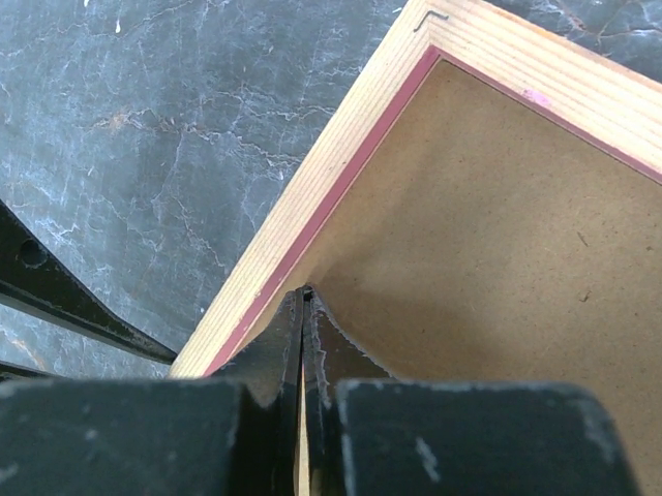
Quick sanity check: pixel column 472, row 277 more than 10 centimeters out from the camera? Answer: yes
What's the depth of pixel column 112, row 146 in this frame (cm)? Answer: 25.0
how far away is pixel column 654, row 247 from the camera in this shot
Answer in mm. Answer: 104
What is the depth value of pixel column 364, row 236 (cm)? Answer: 14.4
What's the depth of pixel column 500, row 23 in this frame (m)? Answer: 0.114
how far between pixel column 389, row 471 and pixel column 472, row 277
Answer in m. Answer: 0.102
